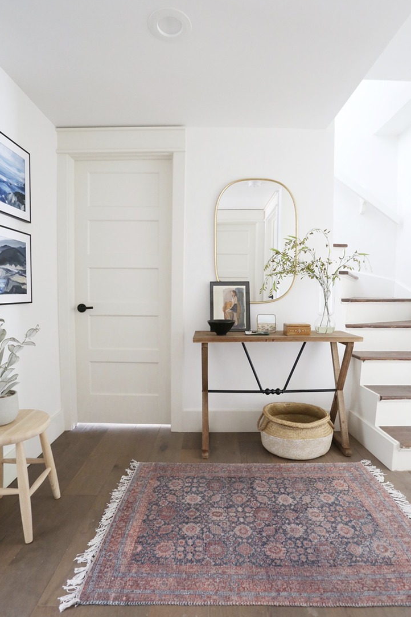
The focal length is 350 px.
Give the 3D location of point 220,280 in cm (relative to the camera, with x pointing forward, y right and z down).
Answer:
(267, 11, -21)

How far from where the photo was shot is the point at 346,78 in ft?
6.75

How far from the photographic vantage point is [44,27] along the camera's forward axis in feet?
5.51

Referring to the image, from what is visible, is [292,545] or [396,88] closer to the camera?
[292,545]

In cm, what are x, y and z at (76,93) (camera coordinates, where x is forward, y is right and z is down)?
(221, -79, -132)

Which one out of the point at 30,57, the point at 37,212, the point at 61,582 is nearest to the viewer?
the point at 61,582

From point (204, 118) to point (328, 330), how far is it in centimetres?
174

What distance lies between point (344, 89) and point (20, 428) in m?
2.56

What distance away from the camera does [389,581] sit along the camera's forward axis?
1.30 m

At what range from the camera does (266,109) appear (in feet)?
7.90

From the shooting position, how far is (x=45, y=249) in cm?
252

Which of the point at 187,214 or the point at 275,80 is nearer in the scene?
the point at 275,80

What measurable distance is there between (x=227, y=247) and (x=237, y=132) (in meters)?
0.85

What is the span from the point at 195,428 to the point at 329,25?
257 cm

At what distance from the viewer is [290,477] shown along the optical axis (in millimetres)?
2027

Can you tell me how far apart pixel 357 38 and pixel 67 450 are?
2922 mm

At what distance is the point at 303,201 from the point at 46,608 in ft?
8.78

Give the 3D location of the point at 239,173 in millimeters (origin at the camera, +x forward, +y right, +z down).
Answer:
(2660, 258, -1008)

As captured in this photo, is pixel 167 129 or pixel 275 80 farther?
pixel 167 129

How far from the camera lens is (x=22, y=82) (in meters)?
2.12

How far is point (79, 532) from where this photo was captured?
1.59 m

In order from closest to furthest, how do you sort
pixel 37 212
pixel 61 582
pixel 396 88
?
1. pixel 61 582
2. pixel 37 212
3. pixel 396 88

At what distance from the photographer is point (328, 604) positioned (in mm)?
1215
